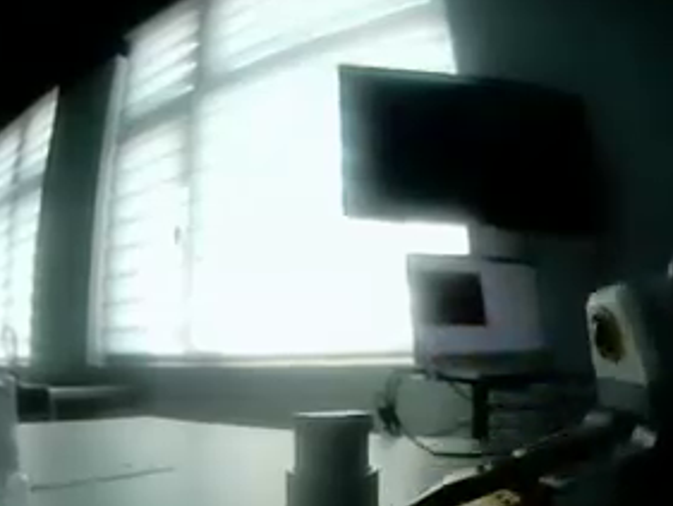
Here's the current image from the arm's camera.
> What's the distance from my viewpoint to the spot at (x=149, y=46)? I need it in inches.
It's 96.0 inches away.
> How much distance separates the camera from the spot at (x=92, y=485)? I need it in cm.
The camera is 46.5 centimetres from the spot at (x=92, y=485).
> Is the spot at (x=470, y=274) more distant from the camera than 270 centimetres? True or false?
False
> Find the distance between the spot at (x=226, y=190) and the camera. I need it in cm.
Somewhere near 192.3 centimetres.
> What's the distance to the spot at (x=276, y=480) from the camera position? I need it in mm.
Approximately 537 millimetres.
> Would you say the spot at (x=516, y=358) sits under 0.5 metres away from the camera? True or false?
False
